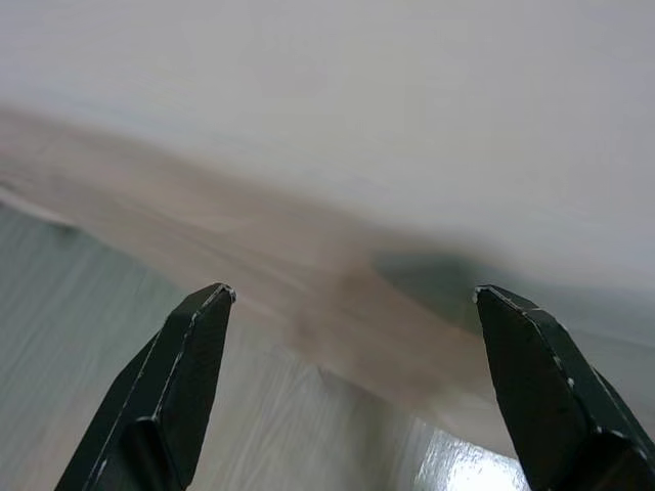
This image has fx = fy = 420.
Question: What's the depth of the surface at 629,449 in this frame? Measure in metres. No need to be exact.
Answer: 0.06 m

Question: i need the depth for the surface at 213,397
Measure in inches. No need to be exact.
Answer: 4 in

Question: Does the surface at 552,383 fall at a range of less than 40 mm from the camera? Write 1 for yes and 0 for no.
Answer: 0

